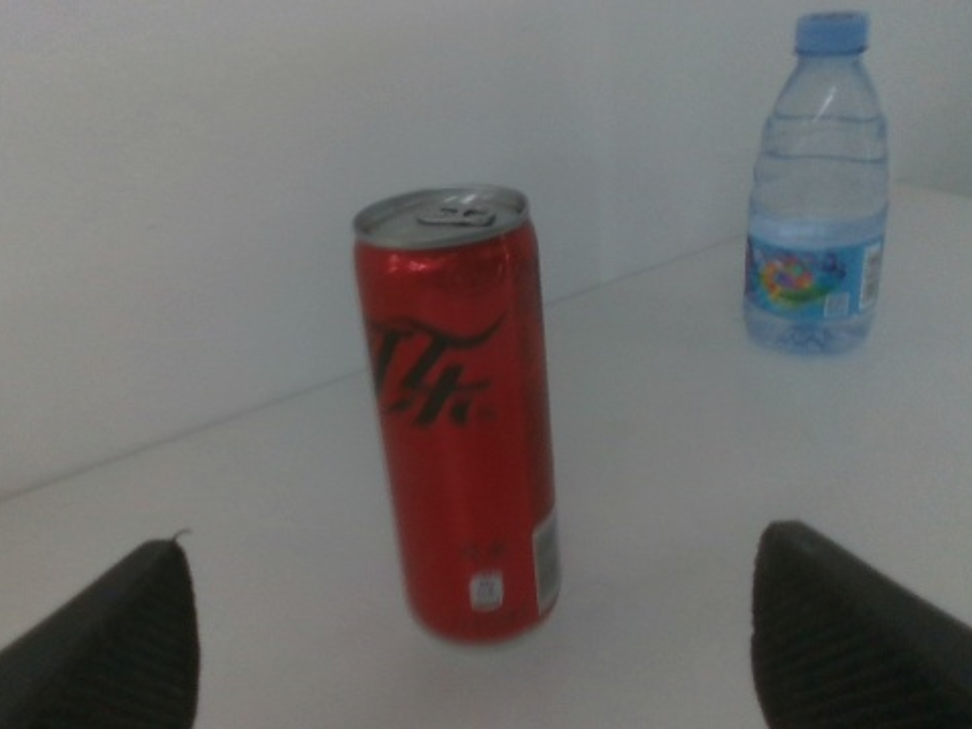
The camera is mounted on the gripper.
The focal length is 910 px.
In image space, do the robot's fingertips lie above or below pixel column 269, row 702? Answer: above
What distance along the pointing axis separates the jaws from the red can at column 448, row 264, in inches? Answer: 5.1
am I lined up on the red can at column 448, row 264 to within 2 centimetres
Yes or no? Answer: yes
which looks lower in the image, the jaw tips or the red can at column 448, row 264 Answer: the jaw tips
